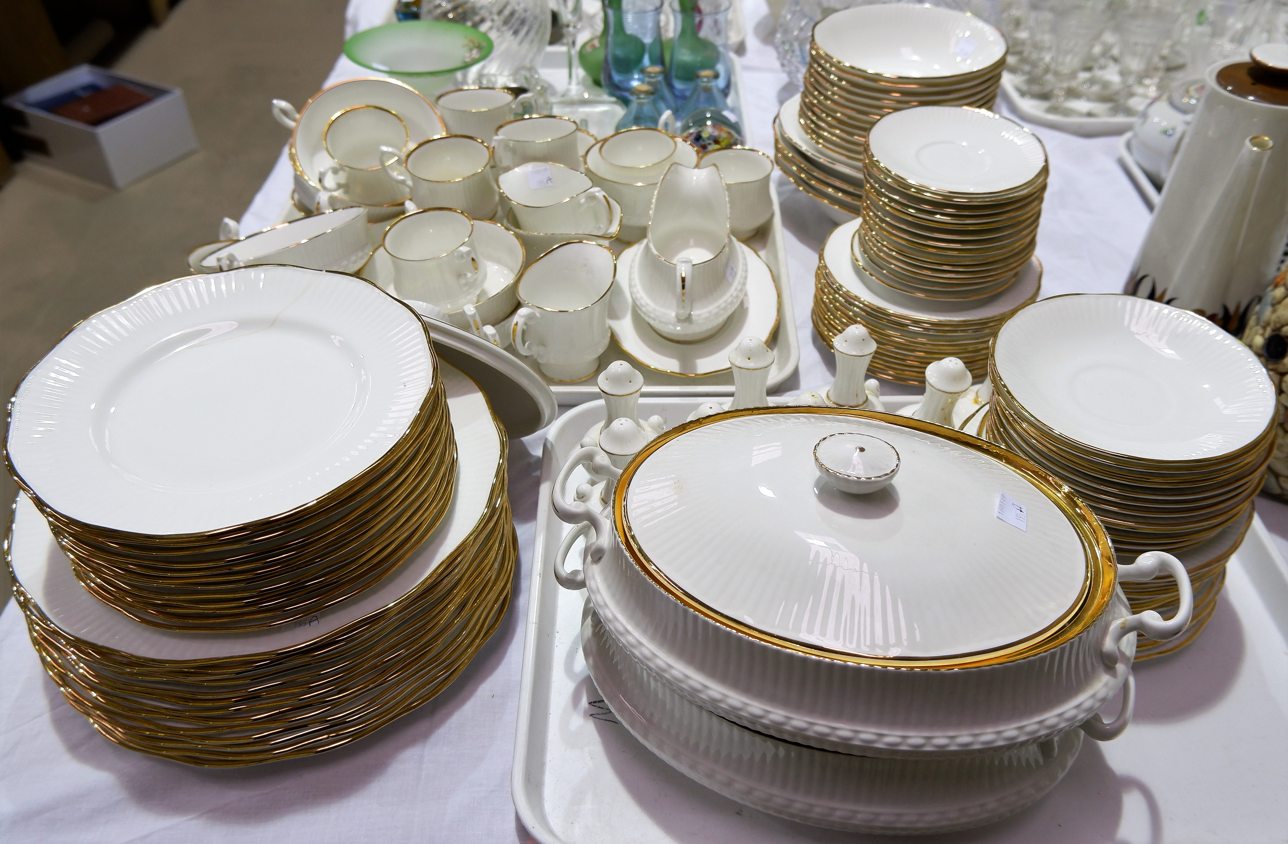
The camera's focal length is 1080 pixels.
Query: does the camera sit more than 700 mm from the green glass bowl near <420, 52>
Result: yes
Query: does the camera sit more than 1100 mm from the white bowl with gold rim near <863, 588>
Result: no
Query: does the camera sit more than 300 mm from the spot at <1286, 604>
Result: yes
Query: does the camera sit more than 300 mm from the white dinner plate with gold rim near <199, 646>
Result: yes
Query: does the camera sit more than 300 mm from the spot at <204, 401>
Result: yes
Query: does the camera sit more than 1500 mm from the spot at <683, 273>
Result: no
